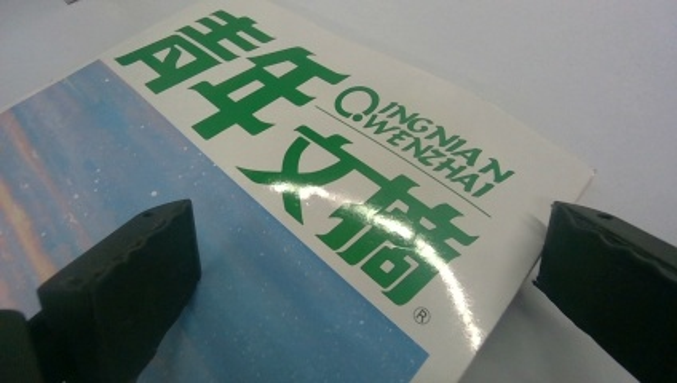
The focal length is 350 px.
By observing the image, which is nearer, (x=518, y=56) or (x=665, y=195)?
(x=665, y=195)

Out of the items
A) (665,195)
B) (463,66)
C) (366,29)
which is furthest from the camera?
(366,29)

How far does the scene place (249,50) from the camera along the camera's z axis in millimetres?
164

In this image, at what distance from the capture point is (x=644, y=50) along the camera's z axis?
15.3cm

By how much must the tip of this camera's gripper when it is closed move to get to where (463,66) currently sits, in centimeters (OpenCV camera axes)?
(4.8, -6.3, 4.4)

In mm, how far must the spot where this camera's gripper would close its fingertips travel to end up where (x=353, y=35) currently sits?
104

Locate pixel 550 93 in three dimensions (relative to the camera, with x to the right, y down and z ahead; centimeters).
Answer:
(8.8, -4.0, 14.3)

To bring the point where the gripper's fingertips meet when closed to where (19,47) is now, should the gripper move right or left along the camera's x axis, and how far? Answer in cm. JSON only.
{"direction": "left", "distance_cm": 18.3}

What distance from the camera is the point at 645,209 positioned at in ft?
0.370

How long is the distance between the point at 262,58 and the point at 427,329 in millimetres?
135

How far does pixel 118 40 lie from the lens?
18.7 cm

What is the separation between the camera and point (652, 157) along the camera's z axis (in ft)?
0.404

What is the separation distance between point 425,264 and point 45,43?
0.232 meters

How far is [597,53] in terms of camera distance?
15.5 cm

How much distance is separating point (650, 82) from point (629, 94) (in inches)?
0.51

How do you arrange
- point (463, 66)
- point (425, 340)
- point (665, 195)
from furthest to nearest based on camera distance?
1. point (463, 66)
2. point (665, 195)
3. point (425, 340)

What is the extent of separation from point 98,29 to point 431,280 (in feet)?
0.733

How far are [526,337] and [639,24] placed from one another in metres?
0.167

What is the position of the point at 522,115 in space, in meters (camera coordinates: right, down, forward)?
(0.074, -0.030, 0.138)

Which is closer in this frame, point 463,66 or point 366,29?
point 463,66

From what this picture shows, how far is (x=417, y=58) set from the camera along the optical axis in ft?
0.529

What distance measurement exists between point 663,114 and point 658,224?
0.052 metres

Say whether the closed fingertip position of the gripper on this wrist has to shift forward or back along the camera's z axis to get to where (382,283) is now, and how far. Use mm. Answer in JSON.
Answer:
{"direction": "back", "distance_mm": 24}

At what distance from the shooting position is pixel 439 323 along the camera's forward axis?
84mm

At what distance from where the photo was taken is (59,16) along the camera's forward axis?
206mm

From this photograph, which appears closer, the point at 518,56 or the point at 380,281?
the point at 380,281

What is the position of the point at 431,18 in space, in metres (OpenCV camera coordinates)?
(0.048, -0.089, 0.178)
